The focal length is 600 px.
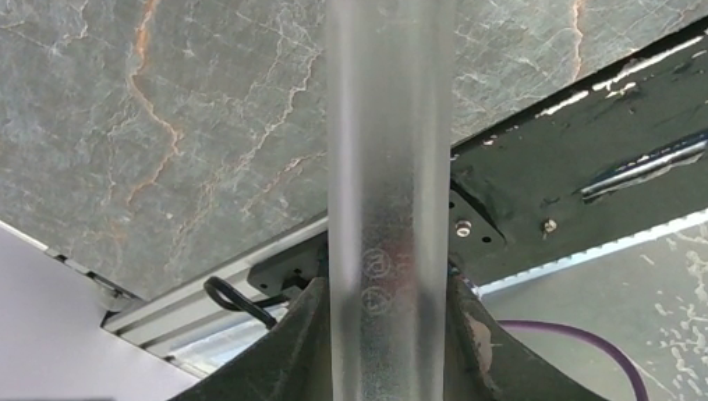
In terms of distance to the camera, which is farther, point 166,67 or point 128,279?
point 128,279

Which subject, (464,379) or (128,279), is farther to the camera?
(128,279)

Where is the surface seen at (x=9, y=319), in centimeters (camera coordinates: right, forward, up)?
(-30.4, 54.9, -10.5)

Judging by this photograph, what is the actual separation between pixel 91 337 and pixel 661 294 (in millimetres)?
510

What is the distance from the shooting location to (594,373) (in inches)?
19.22

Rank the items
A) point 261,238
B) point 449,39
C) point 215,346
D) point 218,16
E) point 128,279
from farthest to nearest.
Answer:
point 215,346, point 128,279, point 261,238, point 218,16, point 449,39

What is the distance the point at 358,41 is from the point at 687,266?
0.356 m

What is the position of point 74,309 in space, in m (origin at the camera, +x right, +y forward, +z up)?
(-0.268, 0.595, -0.105)

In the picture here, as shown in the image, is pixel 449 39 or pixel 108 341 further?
pixel 108 341

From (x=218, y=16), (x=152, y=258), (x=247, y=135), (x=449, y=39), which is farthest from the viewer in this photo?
(x=152, y=258)

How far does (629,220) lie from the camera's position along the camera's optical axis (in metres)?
0.356

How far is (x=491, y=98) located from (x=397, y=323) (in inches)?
8.55

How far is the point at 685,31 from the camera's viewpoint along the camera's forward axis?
0.267m

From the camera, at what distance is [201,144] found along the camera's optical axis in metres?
0.381

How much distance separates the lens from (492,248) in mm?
395

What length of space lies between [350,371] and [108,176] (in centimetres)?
34.2

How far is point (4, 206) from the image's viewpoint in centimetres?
47.2

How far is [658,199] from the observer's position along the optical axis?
0.340m

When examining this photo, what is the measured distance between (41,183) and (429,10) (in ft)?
1.331

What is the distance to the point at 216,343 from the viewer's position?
22.90 inches

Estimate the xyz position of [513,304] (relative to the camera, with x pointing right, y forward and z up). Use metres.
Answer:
(0.122, 0.452, -0.079)

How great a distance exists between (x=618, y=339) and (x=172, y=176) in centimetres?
35.7

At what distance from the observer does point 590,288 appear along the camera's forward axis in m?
0.421
